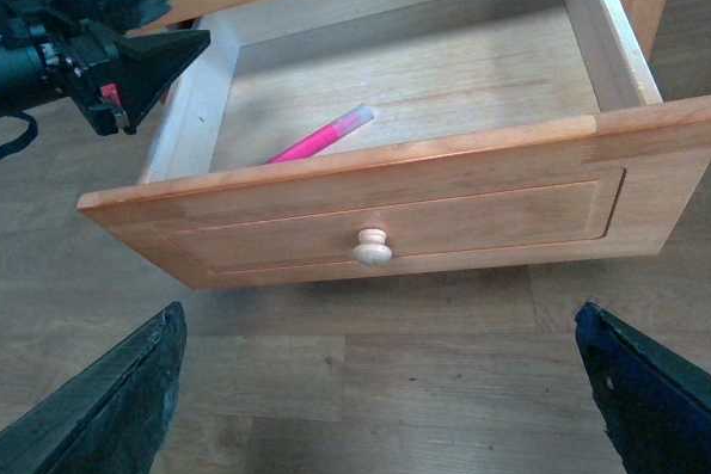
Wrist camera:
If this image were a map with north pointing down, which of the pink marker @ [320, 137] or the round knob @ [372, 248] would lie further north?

the round knob

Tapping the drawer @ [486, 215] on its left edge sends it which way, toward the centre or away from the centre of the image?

away from the centre

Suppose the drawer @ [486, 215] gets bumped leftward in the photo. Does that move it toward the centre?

yes

